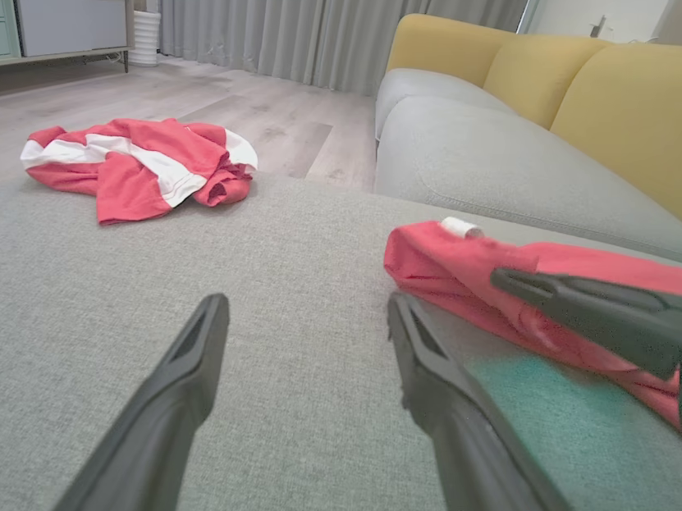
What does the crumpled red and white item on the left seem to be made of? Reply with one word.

Fabric

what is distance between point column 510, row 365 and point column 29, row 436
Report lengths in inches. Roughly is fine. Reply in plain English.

About 11 inches, straight-line.

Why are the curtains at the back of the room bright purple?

They aren't purple; they're grey.

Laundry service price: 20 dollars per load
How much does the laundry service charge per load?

20 dollars per load.

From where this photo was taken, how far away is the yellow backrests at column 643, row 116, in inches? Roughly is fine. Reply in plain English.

It's roughly 43 inches from the lens.

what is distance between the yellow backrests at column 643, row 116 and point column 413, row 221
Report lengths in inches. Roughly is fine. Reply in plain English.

That's roughly 40 inches.

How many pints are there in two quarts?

There are four pints in two quarts.

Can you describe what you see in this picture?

Two crumpled red pieces of cloth with white parts lie on a grey fabric surface, with a yellow and grey sofa, grey curtains and a wood-look floor behind them and dark gripper fingers in front.

